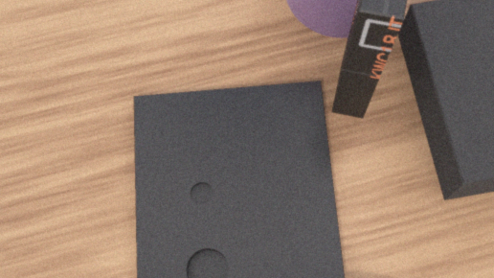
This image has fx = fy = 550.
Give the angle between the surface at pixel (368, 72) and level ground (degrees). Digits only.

90

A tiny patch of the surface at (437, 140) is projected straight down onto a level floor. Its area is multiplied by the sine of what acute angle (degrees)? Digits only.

0

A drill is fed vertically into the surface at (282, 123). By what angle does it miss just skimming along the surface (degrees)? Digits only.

90

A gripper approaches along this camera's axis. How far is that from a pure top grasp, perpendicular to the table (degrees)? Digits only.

22

